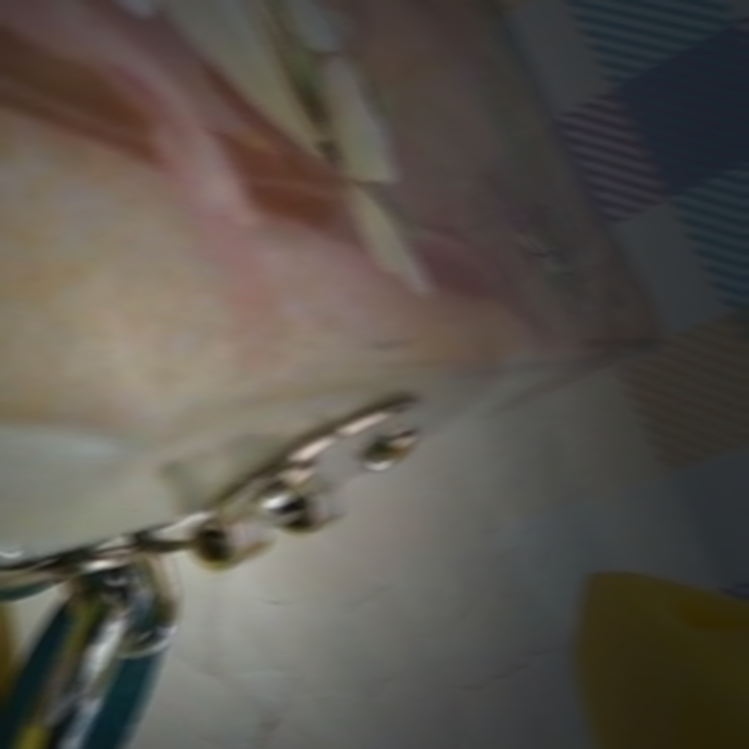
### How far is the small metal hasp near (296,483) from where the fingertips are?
approx. 1.0 in

